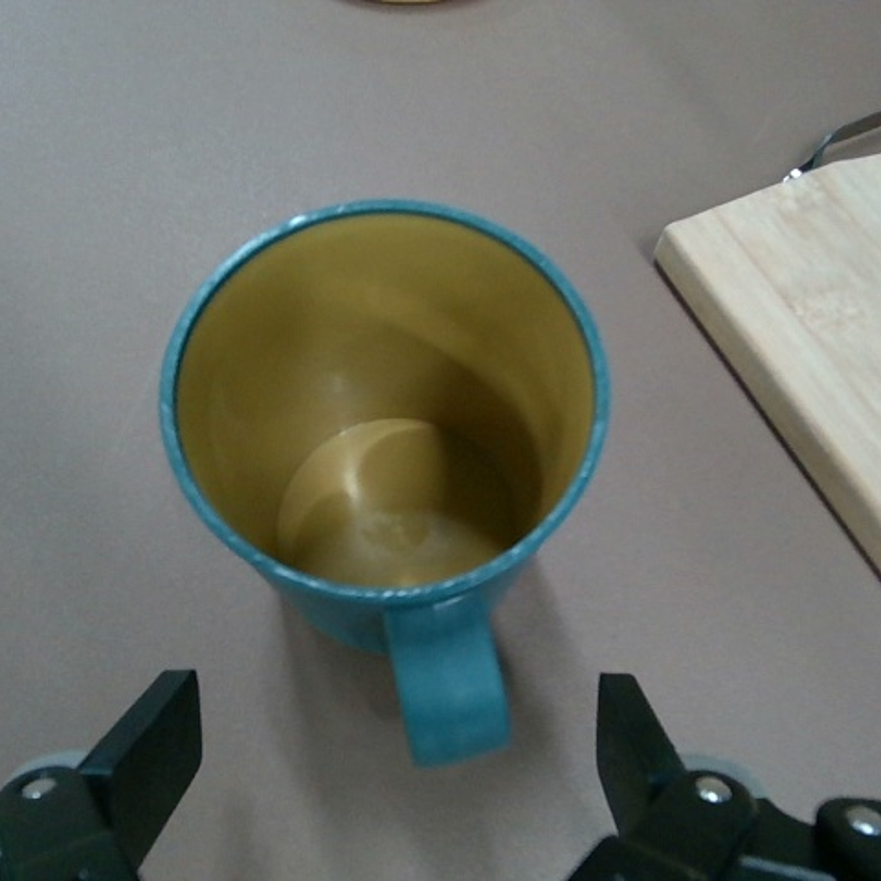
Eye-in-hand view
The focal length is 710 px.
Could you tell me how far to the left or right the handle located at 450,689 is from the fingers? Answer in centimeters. 1.2 cm to the right
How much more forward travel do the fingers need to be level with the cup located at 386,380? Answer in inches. 2.0 in
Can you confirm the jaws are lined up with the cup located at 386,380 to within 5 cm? no
